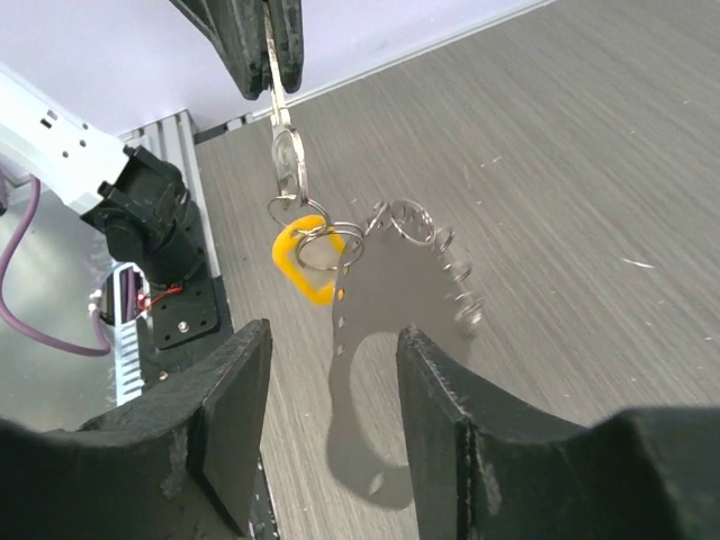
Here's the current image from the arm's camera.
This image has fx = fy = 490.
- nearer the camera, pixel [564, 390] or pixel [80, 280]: pixel [564, 390]
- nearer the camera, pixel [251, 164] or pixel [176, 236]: pixel [176, 236]
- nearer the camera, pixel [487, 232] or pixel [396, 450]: pixel [396, 450]
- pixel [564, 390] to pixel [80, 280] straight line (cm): 54.0
